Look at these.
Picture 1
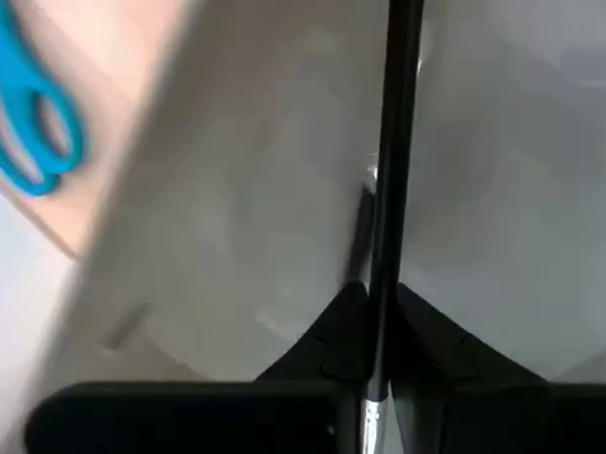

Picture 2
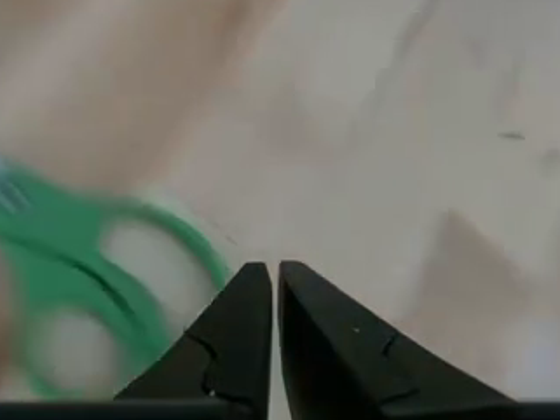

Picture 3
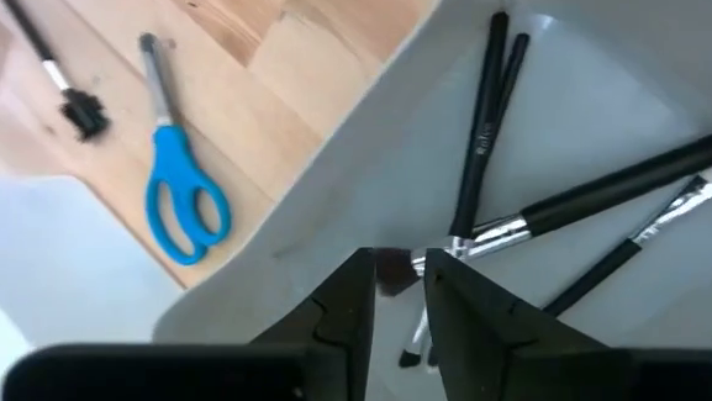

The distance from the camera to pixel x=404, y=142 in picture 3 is 7 inches.
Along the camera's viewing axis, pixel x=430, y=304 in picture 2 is 8 inches out.
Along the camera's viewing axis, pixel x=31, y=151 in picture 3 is 11 inches out.
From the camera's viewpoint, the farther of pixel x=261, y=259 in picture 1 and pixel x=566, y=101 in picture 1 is pixel x=261, y=259 in picture 1.
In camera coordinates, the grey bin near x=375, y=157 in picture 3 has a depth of 7 inches.
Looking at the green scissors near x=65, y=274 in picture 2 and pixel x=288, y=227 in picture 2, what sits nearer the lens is the green scissors near x=65, y=274 in picture 2.
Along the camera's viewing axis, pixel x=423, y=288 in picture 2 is 8 inches out.
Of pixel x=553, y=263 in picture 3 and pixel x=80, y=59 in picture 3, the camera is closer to pixel x=553, y=263 in picture 3.
